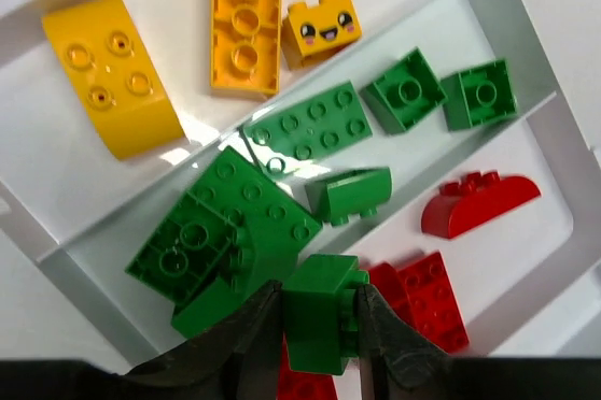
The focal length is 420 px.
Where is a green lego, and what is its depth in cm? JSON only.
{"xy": [405, 93], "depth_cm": 22.7}
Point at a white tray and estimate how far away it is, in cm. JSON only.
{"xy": [551, 281], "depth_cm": 26.5}
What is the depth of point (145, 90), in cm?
16.9
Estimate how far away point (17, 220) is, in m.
0.186
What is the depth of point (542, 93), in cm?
23.8
